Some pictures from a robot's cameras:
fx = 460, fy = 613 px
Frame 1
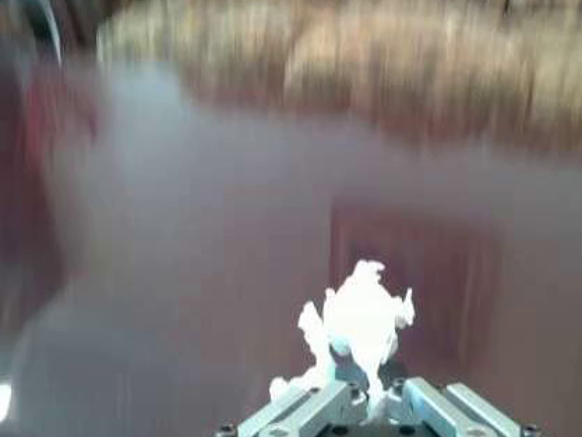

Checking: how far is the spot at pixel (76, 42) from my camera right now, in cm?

132.5 centimetres

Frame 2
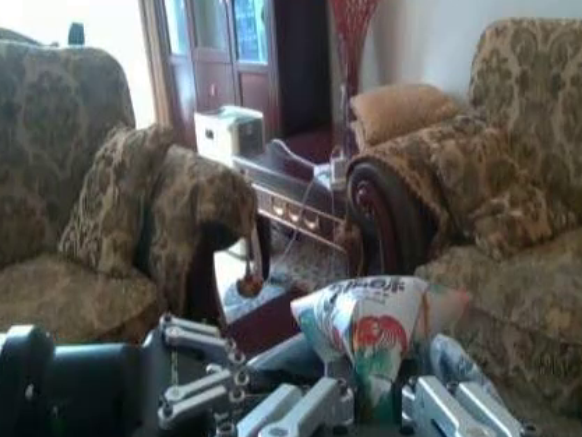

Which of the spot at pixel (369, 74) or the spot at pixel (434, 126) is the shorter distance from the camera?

the spot at pixel (434, 126)

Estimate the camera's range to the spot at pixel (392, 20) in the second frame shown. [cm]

243.0 centimetres

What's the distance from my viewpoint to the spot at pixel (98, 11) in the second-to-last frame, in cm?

129.4 centimetres

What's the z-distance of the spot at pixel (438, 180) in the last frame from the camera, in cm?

147.1 centimetres

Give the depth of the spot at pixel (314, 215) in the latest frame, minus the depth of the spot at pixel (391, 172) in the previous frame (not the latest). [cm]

141.8 centimetres

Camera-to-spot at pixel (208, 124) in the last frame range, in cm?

264.5 centimetres

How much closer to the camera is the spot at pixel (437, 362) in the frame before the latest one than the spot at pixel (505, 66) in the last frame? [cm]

135.0 centimetres

